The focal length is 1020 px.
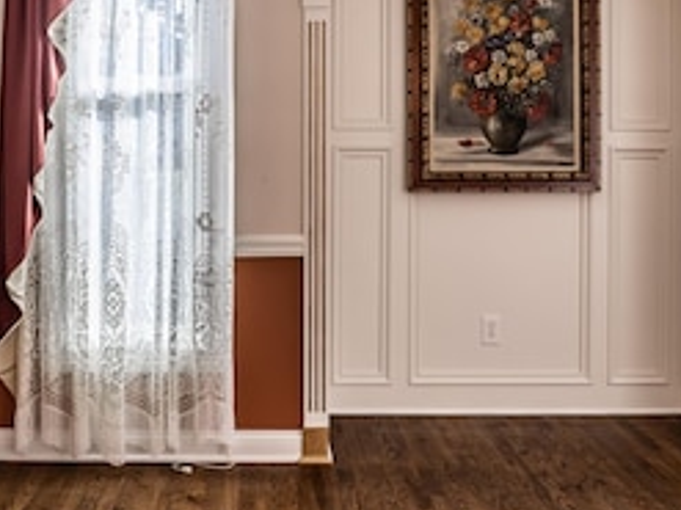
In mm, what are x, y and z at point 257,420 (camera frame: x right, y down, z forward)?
(-339, 657, 4240)

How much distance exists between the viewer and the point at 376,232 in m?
4.85

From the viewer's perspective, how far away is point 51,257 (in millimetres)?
3998

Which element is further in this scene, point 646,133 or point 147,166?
point 646,133

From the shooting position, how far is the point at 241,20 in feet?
13.2

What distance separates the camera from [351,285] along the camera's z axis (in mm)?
4878

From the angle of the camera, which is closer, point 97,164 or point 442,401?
point 97,164

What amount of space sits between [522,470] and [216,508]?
1249 mm

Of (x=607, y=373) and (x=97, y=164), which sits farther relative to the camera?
(x=607, y=373)

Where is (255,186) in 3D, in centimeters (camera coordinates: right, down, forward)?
(-35, -28, 413)

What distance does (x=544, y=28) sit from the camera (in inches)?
187

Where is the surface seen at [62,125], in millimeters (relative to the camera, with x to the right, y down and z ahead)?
(-1099, -511, 3948)

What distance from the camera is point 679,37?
4.81m

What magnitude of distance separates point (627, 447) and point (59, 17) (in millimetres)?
2958

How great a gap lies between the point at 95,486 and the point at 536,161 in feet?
7.97

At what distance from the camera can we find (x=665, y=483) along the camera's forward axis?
408 cm

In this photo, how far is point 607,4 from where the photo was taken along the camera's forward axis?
188 inches

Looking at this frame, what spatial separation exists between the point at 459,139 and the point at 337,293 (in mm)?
925

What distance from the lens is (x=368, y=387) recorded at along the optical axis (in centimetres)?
495

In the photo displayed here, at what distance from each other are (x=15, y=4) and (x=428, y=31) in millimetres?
1888

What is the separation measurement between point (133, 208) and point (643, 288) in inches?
97.5
